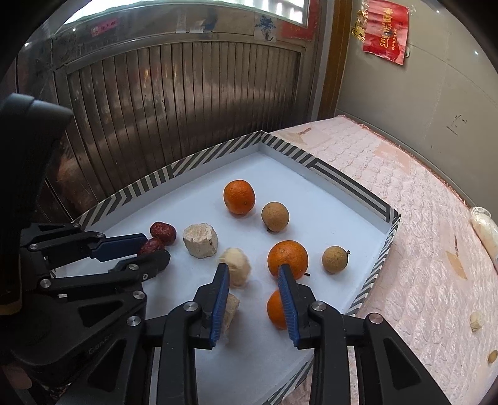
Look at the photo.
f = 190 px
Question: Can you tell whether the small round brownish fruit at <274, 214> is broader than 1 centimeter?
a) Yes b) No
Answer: a

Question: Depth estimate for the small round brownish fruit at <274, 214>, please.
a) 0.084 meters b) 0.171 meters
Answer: b

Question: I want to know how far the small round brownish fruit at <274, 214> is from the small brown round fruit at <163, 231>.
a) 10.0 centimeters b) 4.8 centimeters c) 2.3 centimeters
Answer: a

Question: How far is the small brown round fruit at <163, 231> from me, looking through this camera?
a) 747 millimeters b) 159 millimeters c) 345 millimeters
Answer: b

